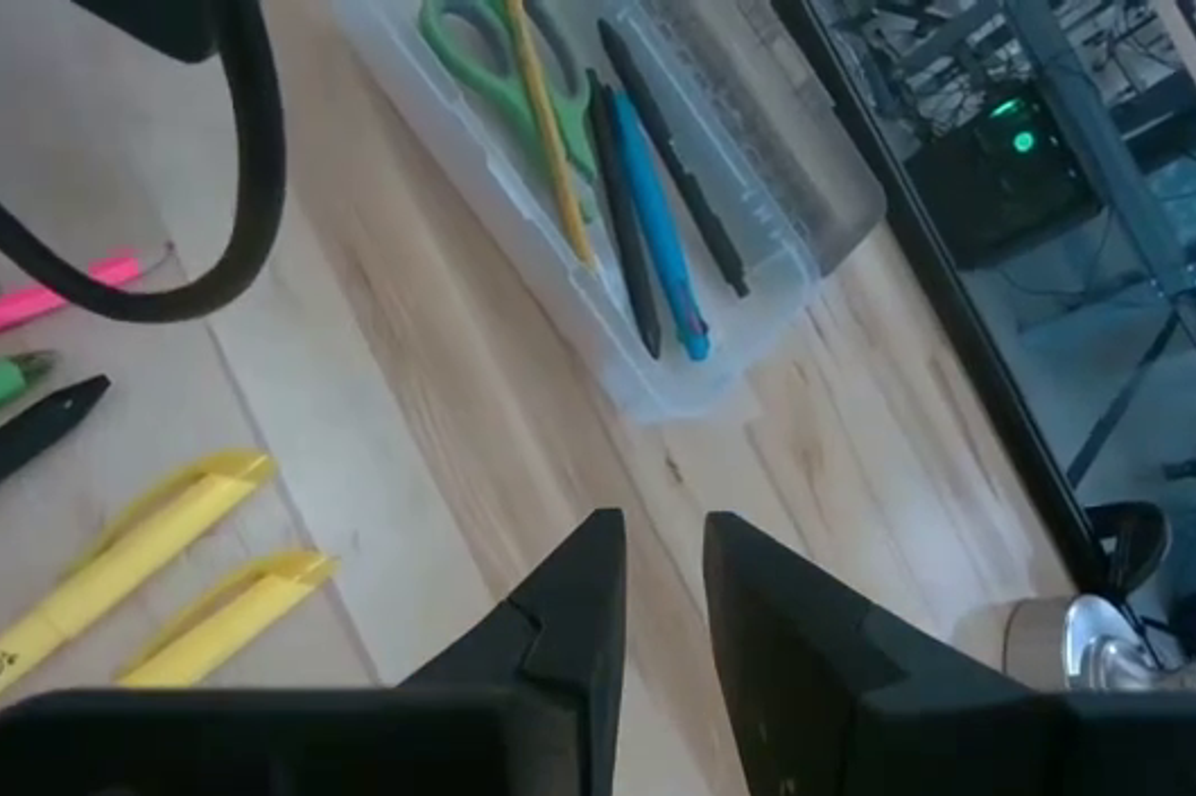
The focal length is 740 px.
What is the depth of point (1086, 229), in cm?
268.0
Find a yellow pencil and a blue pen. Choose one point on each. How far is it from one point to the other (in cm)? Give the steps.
Yellow pencil: at (532, 68), depth: about 30.7 cm
Blue pen: at (652, 204), depth: about 32.9 cm
Difference across the image: about 7.3 cm
Depth difference = 32.9 - 30.7 = 2.2 cm
Total distance = sqrt(difference across the image^2 + depth difference^2) = sqrt(7.3^2 + 2.2^2) = 7.6 cm
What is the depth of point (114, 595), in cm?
17.3
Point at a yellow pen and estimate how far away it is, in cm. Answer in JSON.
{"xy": [261, 591], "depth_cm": 19.1}
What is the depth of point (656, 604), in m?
0.280
